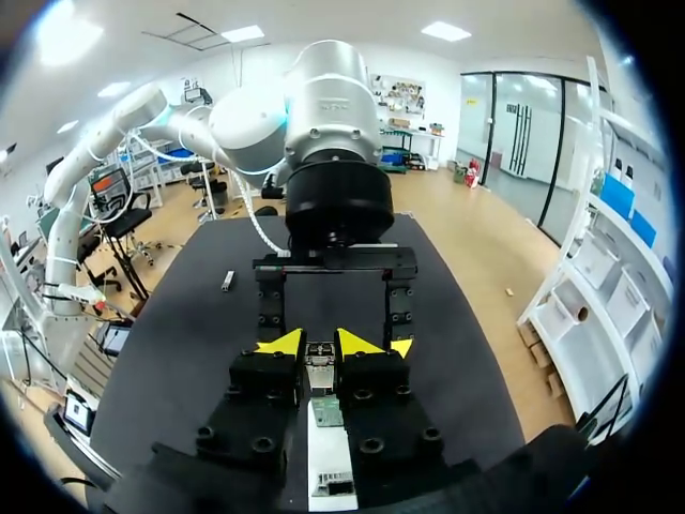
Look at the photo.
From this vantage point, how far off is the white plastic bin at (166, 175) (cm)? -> about 346.7 cm
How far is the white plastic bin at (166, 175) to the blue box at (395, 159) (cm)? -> about 435.8 cm
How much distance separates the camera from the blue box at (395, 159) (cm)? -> about 352.4 cm
